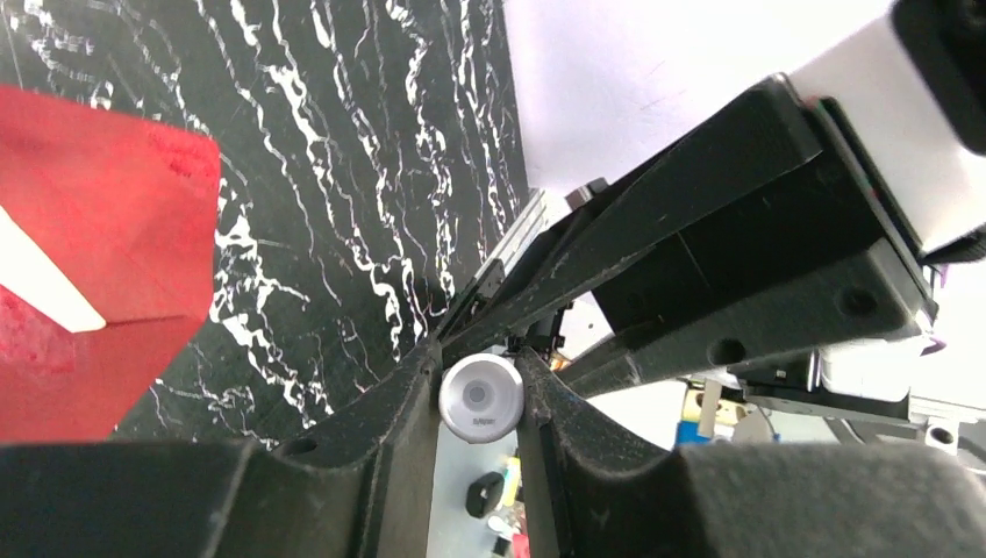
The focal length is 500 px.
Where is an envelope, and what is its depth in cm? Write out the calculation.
Location: (107, 174)
Opposite edges: (110, 113), (110, 431)
Size in pixels = 431 - 113 = 318 px
Real size ~ 17.9 cm
Distance = focal length * real size / size in pixels = 500 * 17.9 / 318 = 28.1 cm
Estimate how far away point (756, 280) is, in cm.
14.4
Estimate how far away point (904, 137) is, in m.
0.124
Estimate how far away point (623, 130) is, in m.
0.729
